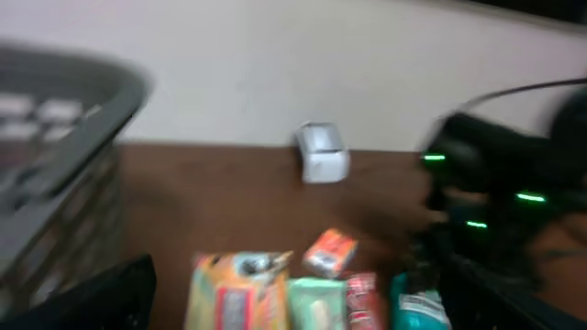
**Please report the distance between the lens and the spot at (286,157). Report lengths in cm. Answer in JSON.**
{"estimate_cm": 69.2}

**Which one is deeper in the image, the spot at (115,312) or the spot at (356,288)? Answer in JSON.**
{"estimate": "spot at (356,288)"}

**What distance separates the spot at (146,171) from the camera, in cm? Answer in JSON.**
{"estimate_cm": 55.5}

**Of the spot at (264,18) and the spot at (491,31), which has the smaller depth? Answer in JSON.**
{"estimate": "spot at (264,18)"}

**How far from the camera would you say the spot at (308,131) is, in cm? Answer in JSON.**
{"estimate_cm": 64.2}

